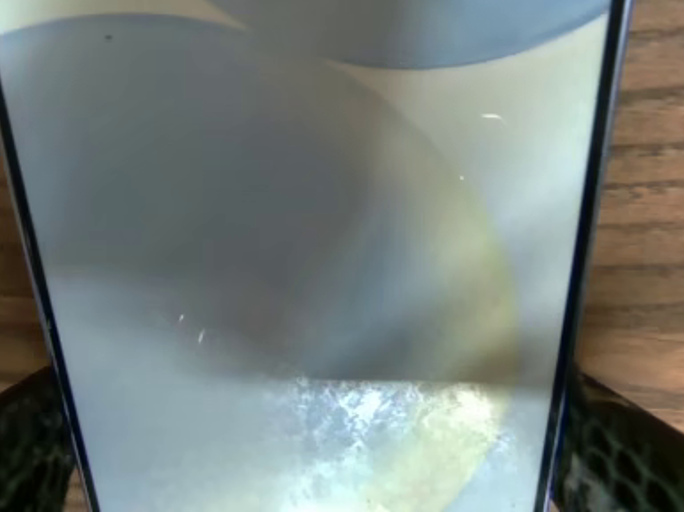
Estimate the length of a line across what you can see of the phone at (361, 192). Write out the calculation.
Real span ≈ 7.4 cm
Edge pixels: (15, 192), (597, 192)
Apparent span = 597 - 15 = 582 px
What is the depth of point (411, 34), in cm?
6.4
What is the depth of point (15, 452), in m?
0.08
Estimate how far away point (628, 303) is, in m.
0.09
